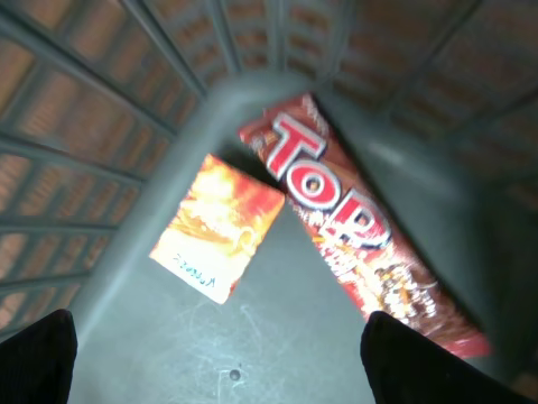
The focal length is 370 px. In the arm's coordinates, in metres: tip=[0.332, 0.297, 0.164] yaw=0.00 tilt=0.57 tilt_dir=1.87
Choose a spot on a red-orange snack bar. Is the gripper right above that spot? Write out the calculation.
Red-orange snack bar: pixel (388, 282)
Going straight down, the gripper lands at: (254, 274)
Error right in the picture ≈ 0.076 m
Error up in the picture ≈ -0.001 m
Picture right, in the arm's axes = (cos(yaw), sin(yaw)) = (cos(0.00), sin(0.00)) = (1.000, 0.000)
Picture up, in the arm's axes = (-sin(yaw), cos(yaw)) = (0.000, 1.000)
Move = error right × picture right + error up × picture up = 0.076 × (1.000, 0.000) + (-0.001) × (0.000, 1.000) = (0.076, -0.001) m
Goal = tip + move = (0.332, 0.297) + (0.076, -0.001) = (0.408, 0.296) m
Distance to move = √(0.076² + (-0.001)²) = 0.076 m
Lined up (within 0.02 m)? 0.076 ≥ 0.02, so no
